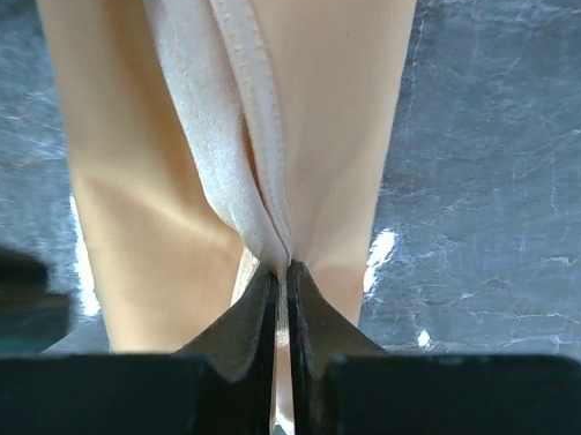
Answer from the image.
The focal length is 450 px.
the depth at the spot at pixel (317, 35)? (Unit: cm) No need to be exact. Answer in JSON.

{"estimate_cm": 12}

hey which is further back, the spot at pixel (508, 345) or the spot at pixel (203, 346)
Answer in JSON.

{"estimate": "spot at pixel (508, 345)"}

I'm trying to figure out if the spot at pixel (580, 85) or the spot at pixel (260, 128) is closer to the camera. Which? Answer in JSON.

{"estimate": "spot at pixel (260, 128)"}

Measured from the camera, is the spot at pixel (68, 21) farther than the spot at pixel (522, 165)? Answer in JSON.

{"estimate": false}

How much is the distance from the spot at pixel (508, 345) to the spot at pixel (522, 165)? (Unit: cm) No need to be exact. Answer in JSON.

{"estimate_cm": 12}

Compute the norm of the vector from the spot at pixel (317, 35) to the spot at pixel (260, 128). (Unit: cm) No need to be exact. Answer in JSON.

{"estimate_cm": 3}

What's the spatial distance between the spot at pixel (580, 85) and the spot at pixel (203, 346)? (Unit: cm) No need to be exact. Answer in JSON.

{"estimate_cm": 14}

